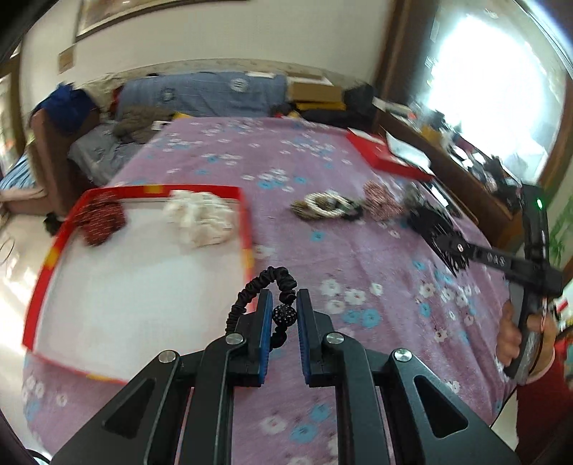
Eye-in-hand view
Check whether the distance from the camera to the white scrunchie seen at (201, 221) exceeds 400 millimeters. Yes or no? No
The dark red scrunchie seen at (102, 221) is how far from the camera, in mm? 204 millimeters from the camera.
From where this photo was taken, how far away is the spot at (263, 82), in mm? 1320 millimeters, roughly.
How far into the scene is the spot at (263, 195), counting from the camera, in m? About 0.354 meters from the camera.
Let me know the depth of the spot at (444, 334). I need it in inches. Roughly 8.5 inches.
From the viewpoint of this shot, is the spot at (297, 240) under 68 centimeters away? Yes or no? Yes
